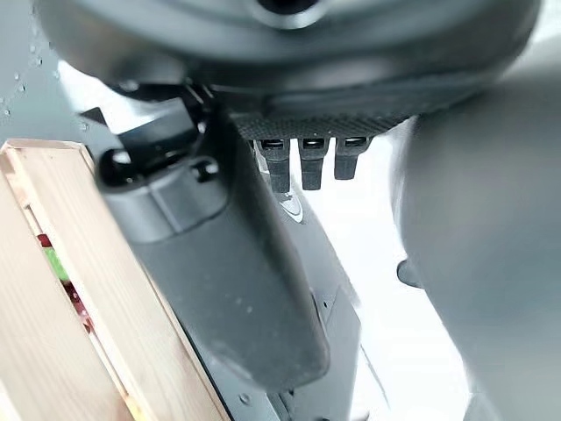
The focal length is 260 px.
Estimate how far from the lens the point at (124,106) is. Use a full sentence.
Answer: Seen from the camera, the point at (124,106) lies at a depth of 5.0 centimetres.
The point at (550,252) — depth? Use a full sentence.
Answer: Relative to the camera, the point at (550,252) sits at a depth of 7.9 centimetres.
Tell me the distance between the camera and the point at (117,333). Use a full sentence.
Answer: The scene depth at the point at (117,333) is 24.2 centimetres.
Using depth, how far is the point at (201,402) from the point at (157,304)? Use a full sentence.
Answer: As the crow flies, the point at (201,402) to the point at (157,304) is 11.0 centimetres.
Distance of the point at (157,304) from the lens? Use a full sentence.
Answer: The camera is separated from the point at (157,304) by 28.0 centimetres.
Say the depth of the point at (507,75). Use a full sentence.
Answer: The point at (507,75) has a depth from the camera of 8.8 centimetres.
